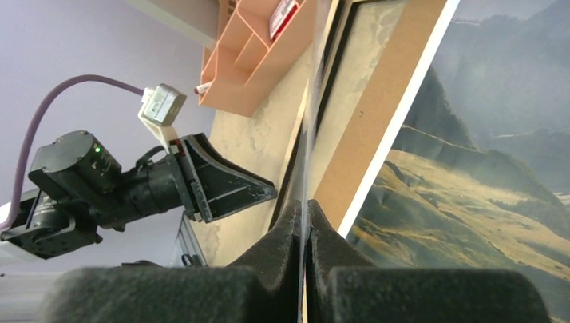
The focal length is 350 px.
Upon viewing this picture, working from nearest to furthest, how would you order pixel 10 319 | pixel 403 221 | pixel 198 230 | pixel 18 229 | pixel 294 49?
1. pixel 403 221
2. pixel 18 229
3. pixel 294 49
4. pixel 10 319
5. pixel 198 230

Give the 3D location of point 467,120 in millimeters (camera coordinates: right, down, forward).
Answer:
(122, -27, 224)

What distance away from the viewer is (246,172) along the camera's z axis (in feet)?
1.378

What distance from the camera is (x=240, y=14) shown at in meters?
0.480

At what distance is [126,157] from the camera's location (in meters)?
0.819

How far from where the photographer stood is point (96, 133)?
0.785 m

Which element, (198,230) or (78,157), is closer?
(78,157)

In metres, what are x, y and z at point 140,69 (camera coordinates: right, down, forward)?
(-0.316, -0.201, 0.787)

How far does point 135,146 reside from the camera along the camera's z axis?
2.695ft

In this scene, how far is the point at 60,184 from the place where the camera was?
353 millimetres

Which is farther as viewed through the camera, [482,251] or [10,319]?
[10,319]

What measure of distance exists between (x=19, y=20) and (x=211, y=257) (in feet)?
1.897

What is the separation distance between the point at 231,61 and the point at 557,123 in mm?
452

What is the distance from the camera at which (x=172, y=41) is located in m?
0.797

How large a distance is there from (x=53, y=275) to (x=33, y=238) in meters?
0.206

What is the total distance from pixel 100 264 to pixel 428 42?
0.894 metres

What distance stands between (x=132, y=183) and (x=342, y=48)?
277 mm

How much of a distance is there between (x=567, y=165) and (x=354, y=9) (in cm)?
28.0

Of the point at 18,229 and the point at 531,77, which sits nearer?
the point at 531,77

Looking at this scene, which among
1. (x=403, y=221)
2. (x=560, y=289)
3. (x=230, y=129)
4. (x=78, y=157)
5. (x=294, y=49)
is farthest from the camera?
(x=230, y=129)

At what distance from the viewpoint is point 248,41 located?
0.498 meters

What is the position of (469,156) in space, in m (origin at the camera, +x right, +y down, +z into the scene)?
(0.120, -0.003, 0.217)

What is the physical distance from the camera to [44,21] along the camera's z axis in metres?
0.705
